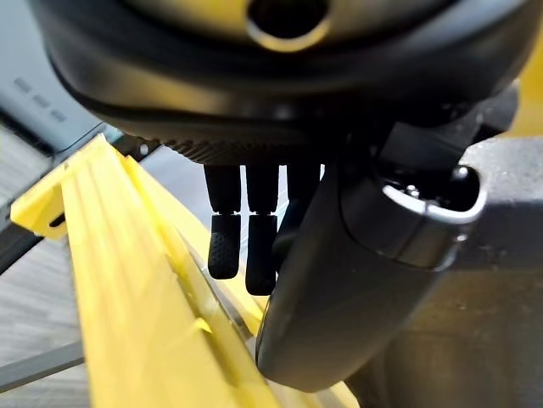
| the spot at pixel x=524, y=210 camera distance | 0.060 metres. |
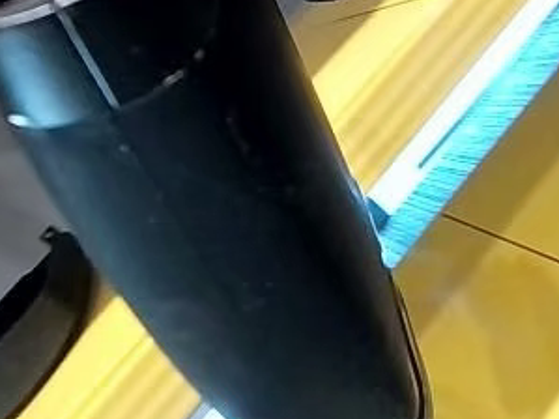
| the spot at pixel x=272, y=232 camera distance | 0.063 metres. |
